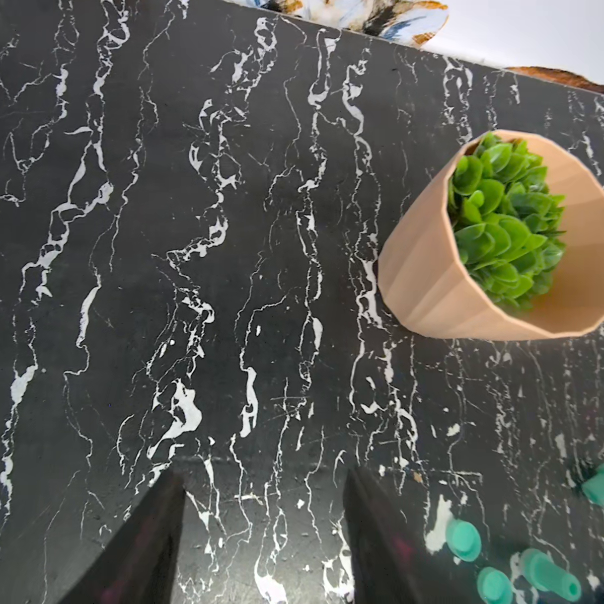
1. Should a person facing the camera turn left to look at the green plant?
Yes
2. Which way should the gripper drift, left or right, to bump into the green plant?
Right
